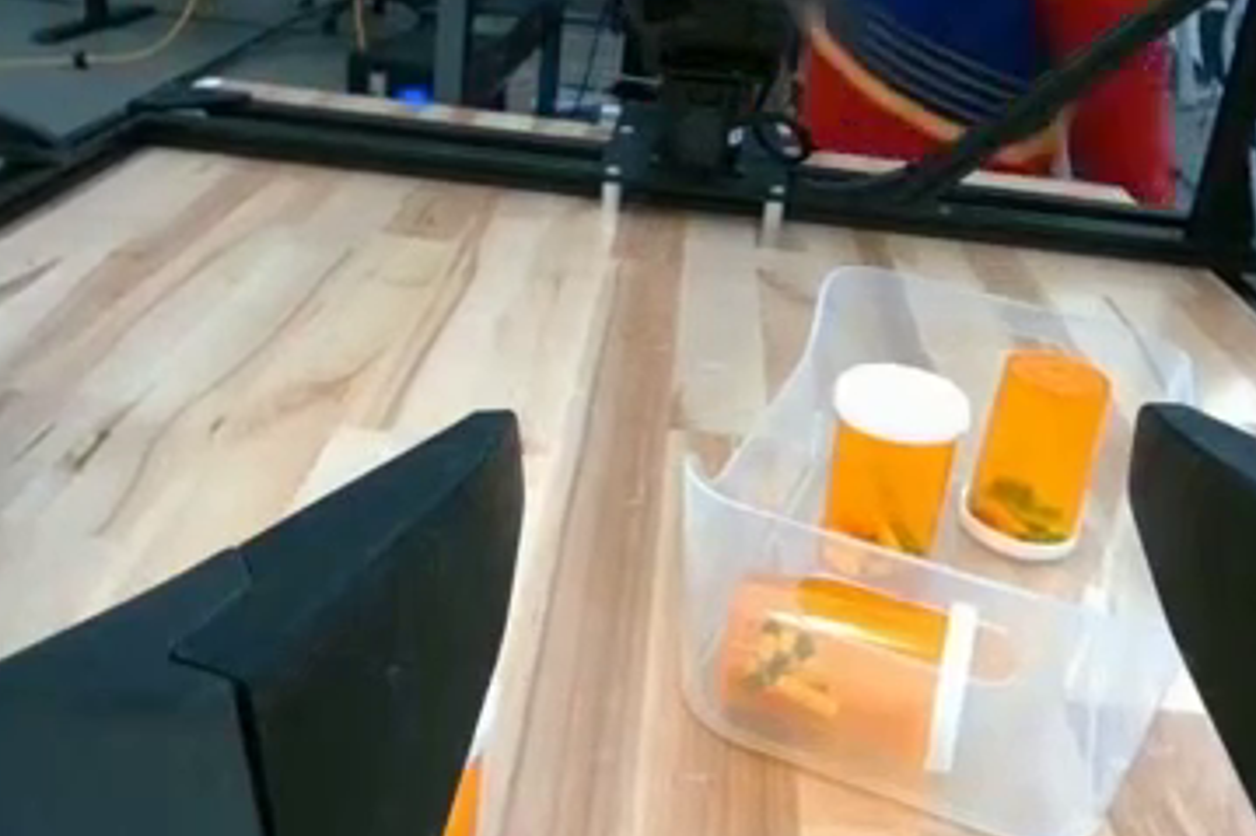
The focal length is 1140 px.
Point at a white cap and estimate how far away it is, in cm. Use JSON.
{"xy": [904, 404], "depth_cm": 38.6}
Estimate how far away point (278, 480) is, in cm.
42.7
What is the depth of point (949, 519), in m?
0.458
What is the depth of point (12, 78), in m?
3.219
